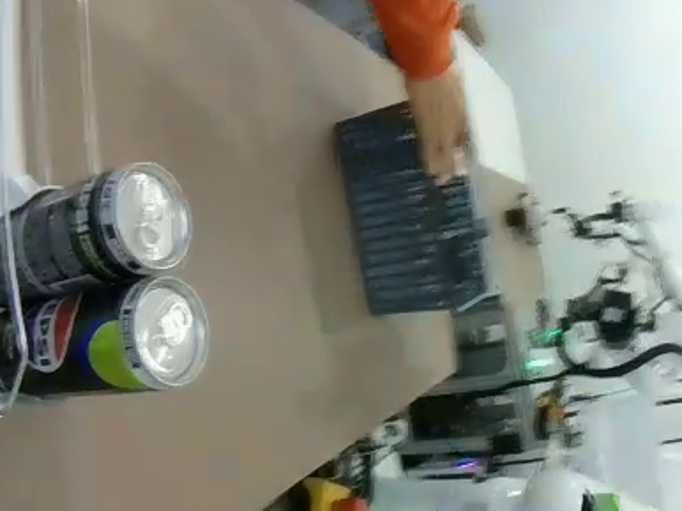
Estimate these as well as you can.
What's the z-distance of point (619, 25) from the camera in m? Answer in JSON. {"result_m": 3.79}
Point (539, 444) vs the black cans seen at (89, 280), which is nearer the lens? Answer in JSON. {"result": "black cans seen at (89, 280)"}
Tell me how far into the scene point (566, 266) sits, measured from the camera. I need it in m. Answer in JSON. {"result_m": 3.90}
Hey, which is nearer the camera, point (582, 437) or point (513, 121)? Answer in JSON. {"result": "point (582, 437)"}
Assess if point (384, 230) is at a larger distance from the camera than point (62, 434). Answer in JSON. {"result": true}
